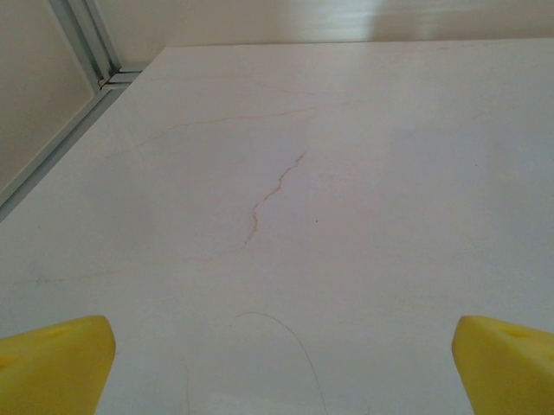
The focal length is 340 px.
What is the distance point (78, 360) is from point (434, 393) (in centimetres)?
13.9

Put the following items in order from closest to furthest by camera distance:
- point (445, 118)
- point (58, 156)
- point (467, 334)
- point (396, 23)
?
point (467, 334) < point (445, 118) < point (58, 156) < point (396, 23)

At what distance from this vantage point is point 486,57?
13.91 inches

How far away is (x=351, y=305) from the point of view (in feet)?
0.577

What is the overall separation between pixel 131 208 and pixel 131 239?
0.030m

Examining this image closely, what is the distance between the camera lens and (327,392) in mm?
148

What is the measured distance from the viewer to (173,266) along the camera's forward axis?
0.202 m

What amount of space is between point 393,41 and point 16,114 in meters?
0.418

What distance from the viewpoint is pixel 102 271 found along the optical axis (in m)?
0.203

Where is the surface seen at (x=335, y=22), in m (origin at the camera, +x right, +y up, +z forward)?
(0.068, 0.218, 0.399)

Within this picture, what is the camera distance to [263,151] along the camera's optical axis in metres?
0.272

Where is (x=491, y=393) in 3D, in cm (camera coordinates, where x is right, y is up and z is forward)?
(5.0, -4.4, 7.9)

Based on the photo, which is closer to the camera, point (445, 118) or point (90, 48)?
point (445, 118)

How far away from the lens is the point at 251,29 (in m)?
0.419

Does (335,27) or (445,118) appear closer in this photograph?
(445,118)

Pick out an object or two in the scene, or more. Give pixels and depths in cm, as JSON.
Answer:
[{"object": "metal frame post", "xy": [82, 53], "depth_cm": 42.7}]

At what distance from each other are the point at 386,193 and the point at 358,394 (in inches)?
5.06

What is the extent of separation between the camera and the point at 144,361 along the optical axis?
164mm
